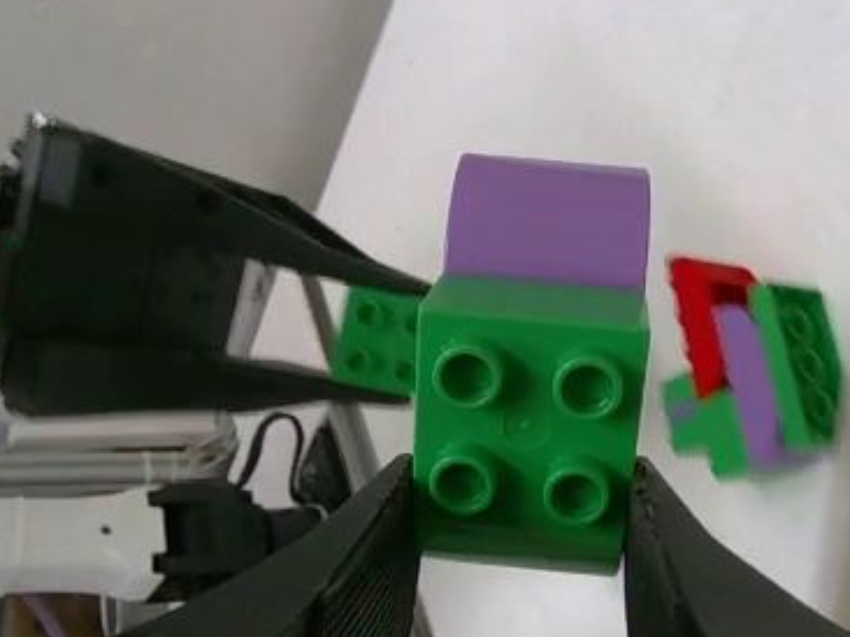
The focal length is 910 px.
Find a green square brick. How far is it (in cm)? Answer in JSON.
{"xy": [528, 366], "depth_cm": 12.6}
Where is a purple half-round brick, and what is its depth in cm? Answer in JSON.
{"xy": [528, 219], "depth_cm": 14.4}
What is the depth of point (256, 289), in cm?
93.9
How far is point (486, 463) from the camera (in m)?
0.13
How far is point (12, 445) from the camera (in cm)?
90.8
